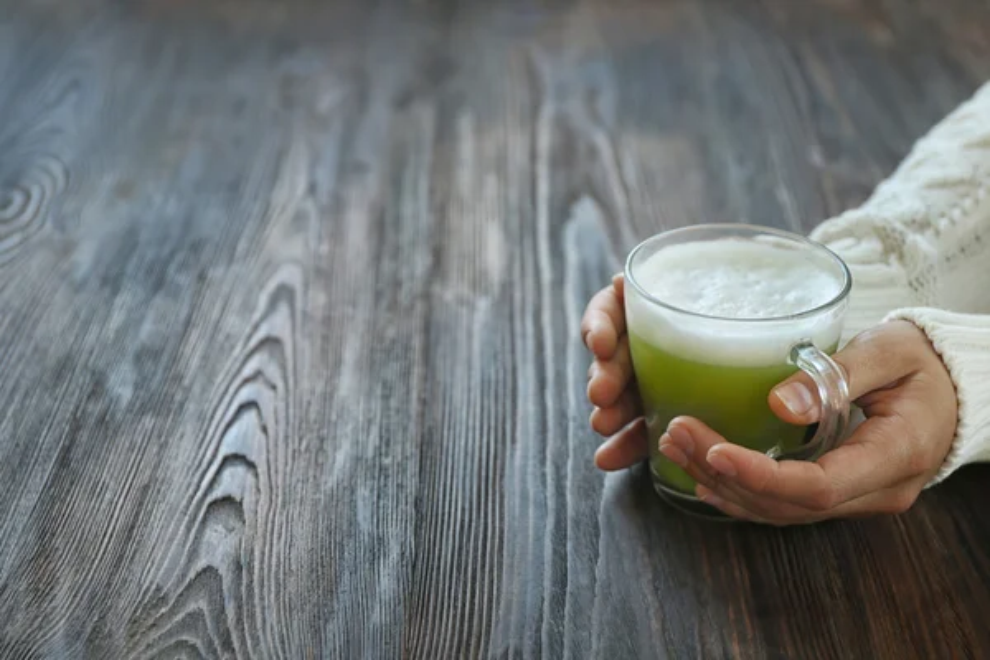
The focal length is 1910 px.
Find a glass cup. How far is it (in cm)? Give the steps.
Location: (735, 360)
Endpoints: (692, 512), (771, 231)
Apparent size = √((771 - 692)² + (512 - 231)²) = 292 px
Actual size ≈ 10.8 cm
Depth = focal length × actual size / apparent size = 1910 × 10.8 / 292 = 70.6 cm
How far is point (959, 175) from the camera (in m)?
0.88
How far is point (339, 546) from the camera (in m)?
0.72
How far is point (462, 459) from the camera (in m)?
0.78
